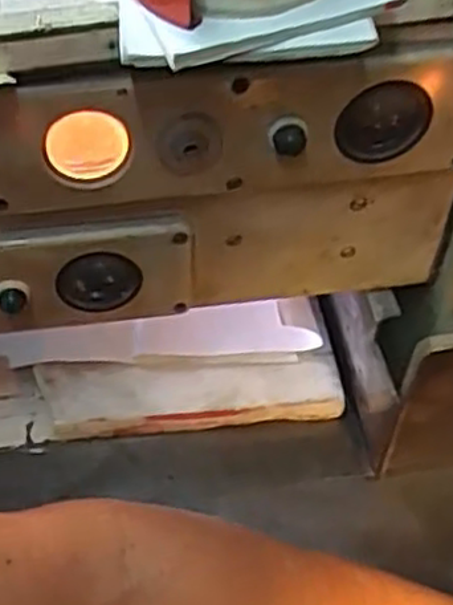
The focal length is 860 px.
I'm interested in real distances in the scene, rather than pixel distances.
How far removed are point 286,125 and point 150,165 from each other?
0.06m

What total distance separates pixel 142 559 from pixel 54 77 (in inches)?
7.59

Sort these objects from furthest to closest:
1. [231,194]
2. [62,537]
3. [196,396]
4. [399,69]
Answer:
[196,396] > [231,194] > [399,69] > [62,537]

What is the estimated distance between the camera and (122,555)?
277 millimetres

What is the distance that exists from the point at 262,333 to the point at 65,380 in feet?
0.44

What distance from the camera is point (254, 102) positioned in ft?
1.25

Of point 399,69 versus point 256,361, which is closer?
point 399,69

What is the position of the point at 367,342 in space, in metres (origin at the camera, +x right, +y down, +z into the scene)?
(0.090, 0.027, 0.557)

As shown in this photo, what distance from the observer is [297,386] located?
1.826ft

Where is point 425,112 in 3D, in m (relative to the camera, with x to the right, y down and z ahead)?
(0.090, -0.085, 0.403)

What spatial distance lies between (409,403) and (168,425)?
154 mm

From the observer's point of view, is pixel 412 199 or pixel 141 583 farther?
pixel 412 199

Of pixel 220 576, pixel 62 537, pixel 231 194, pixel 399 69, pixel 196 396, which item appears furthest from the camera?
pixel 196 396

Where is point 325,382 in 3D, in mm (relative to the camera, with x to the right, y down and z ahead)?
(64, 53, 561)

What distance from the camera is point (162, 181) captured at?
0.41 metres

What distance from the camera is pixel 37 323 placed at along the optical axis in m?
0.46

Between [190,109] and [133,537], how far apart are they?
0.614ft

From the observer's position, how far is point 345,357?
0.57 m

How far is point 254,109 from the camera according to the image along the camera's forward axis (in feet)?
1.25

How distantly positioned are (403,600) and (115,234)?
216mm

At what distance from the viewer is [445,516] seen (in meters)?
0.52

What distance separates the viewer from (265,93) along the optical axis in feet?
1.24

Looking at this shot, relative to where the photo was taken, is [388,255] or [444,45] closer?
[444,45]
